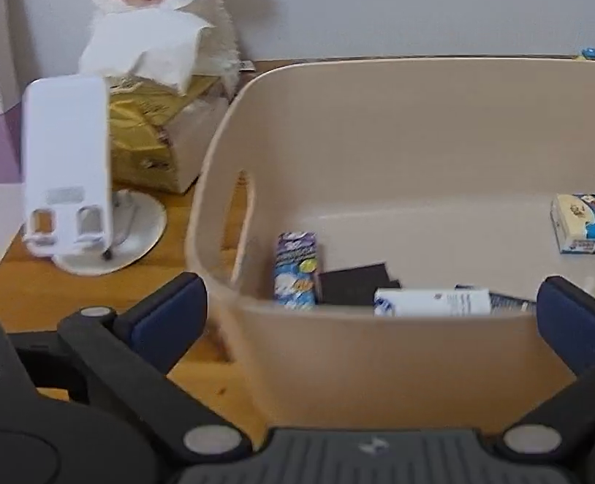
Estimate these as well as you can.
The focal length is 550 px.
The z-distance from the camera to the spot at (194, 98) is 43 cm.
The spot at (43, 181) appears at a camera distance of 34 cm.
Going straight from the spot at (458, 91) to the spot at (550, 149) covers 8 cm.
The range from the camera to the spot at (312, 346) is 20 cm.
From the lens, the spot at (550, 149) is about 35 cm away.
